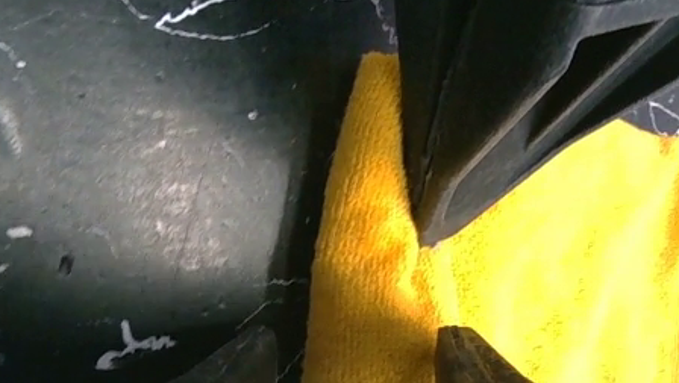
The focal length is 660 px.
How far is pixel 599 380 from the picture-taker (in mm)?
233

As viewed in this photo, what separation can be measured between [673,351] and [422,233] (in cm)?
18.3

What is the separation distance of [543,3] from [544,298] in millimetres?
126

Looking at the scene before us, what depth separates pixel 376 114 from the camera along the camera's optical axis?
0.155 m

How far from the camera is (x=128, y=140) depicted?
12.9 cm

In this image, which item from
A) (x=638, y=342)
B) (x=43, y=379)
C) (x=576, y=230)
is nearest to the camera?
(x=43, y=379)

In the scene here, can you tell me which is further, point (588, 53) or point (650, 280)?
point (650, 280)

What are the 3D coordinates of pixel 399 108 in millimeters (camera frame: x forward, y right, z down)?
(155, 14, -19)

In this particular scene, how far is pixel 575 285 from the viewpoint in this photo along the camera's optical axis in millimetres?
214

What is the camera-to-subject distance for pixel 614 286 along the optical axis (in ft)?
0.759

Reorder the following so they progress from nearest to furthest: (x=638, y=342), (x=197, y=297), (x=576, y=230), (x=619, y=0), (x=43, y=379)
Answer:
(x=619, y=0), (x=43, y=379), (x=197, y=297), (x=576, y=230), (x=638, y=342)

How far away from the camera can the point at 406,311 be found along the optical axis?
152mm

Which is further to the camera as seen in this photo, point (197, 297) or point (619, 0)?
point (197, 297)

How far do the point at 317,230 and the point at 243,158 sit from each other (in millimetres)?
27

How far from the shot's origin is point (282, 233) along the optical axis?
0.155 metres

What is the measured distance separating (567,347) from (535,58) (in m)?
0.136

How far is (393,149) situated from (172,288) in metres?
0.058

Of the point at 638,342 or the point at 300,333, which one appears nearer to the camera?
the point at 300,333

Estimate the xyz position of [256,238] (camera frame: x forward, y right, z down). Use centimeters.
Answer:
(15.0, -1.8, 1.1)

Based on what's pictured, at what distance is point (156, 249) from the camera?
13.4 centimetres

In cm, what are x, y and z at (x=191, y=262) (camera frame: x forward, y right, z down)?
(14.0, -3.1, 1.5)

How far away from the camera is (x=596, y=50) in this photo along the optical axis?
0.399 ft

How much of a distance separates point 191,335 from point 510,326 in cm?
9.9
